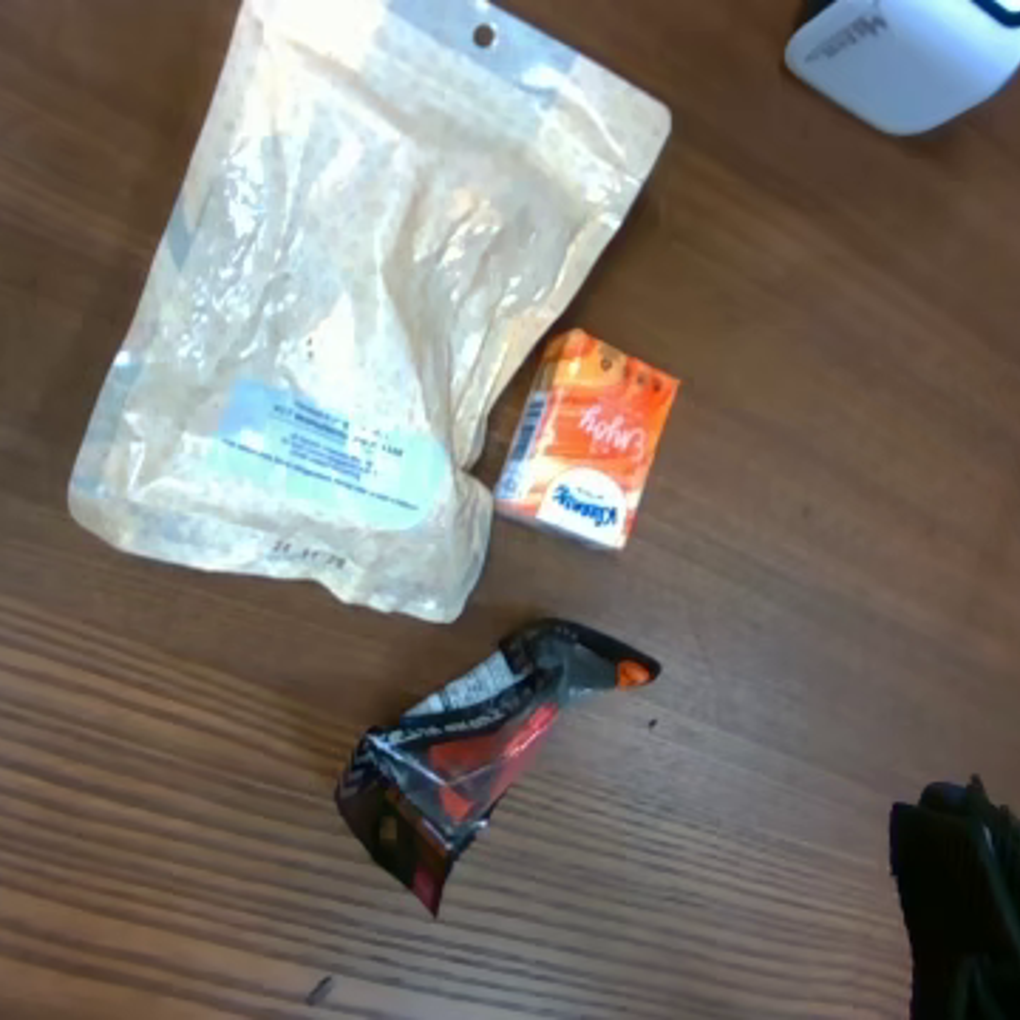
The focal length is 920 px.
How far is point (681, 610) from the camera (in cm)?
40.8
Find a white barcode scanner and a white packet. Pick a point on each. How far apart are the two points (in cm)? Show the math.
White barcode scanner: pixel (908, 58), depth ≈ 38.8 cm
White packet: pixel (423, 160), depth ≈ 32.4 cm
Difference in the image plane ≈ 21.6 cm
Depth difference = 38.8 − 32.4 = 6.4 cm
Straight-line distance = √(difference in the image plane² + depth difference²) = √(21.6² + 6.4²) = 22.5 cm
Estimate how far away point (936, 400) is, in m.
0.461
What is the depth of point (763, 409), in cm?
41.9
